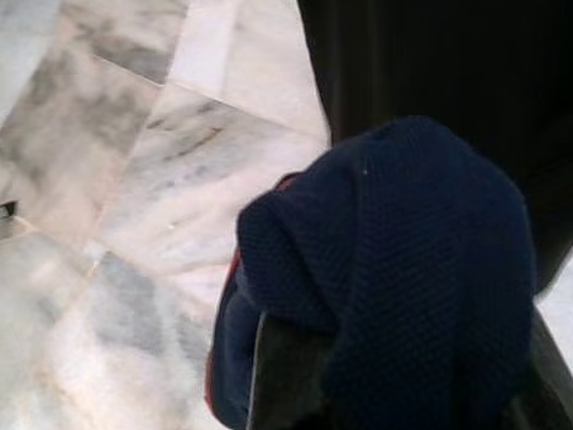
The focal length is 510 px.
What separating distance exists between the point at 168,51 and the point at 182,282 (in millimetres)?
453

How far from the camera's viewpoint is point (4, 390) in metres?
0.791

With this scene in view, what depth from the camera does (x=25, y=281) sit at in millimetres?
856

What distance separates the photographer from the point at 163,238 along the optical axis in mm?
818

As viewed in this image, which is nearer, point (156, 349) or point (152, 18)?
point (156, 349)

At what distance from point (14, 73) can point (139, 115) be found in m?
0.330

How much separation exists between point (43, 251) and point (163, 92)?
1.123 ft

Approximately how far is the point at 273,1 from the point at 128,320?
61.6cm

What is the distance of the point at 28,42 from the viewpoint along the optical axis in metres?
1.067

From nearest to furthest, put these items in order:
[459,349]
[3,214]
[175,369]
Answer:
1. [459,349]
2. [175,369]
3. [3,214]

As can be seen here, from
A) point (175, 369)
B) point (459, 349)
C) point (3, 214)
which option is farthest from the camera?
point (3, 214)

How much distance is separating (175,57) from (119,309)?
1.535ft

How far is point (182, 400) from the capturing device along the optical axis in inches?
27.98

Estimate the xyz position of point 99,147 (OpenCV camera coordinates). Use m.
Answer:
(-0.333, -0.120, 0.919)

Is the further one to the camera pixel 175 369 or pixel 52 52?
pixel 52 52

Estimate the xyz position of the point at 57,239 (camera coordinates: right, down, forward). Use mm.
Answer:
(-384, 42, 869)

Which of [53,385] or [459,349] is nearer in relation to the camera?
[459,349]

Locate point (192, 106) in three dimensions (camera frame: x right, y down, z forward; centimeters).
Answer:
(-16.3, -18.9, 90.0)

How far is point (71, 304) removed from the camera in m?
0.817

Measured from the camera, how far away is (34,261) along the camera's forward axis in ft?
2.841

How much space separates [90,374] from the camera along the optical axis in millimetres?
762

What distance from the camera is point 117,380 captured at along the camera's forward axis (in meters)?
0.748

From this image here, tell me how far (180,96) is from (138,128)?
3.65 inches
